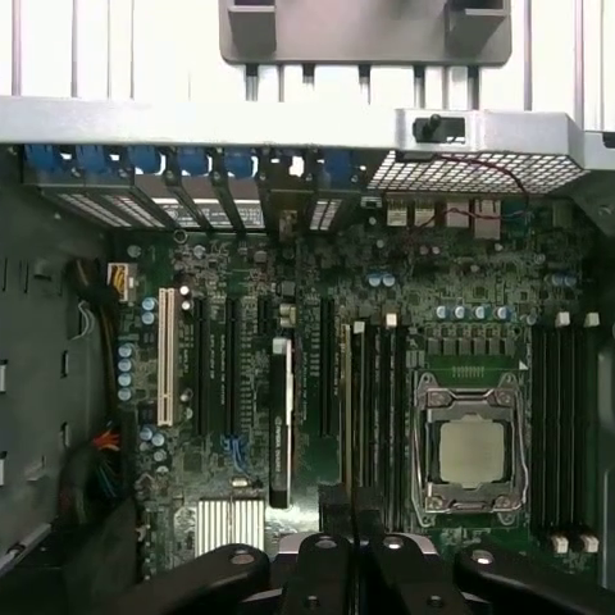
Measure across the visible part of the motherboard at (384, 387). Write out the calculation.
Real size ≈ 31.7 cm
Opposite edges: (117, 389), (594, 387)
Apparent size = √((594 − 117)² + (389 − 387)²) = 477 px
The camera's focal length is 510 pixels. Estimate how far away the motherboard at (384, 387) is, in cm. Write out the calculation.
Depth = focal length × real size / apparent size = 510 × 31.7 / 477 = 33.9 cm
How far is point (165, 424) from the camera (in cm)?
31.4
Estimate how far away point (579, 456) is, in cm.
34.4
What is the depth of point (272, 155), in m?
0.223
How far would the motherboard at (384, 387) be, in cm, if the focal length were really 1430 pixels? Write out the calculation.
Depth = focal length × real size / apparent size = 1430 × 31.7 / 477 = 95.0 cm
